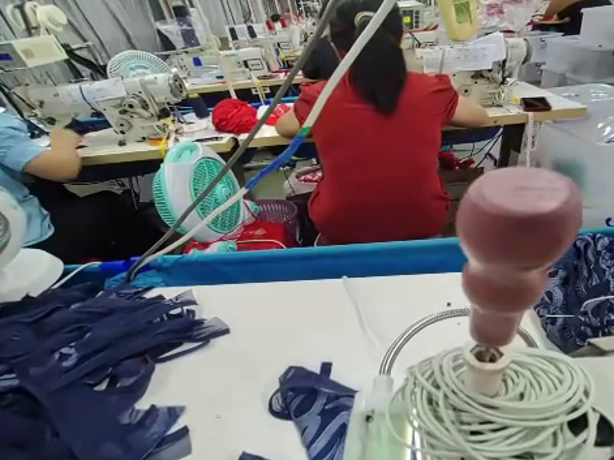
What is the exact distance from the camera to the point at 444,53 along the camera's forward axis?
123.5cm

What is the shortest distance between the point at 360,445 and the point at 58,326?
1.486 ft

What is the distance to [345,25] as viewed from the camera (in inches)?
36.19

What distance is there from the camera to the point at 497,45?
3.910 feet

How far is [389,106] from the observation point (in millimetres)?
898

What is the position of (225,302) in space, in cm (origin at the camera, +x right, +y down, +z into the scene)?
(-10.3, 12.7, 54.9)

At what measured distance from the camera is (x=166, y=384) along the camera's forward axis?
438 millimetres

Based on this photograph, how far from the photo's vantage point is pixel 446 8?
0.296 m

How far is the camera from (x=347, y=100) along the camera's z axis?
945 mm

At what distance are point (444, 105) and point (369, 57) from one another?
0.708ft

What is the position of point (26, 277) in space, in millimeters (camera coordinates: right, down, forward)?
(-390, 92, 637)

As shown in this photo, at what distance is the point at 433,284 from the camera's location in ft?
1.722

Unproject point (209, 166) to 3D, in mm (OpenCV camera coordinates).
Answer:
(-265, -236, 1225)

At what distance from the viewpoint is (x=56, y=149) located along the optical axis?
1187 millimetres
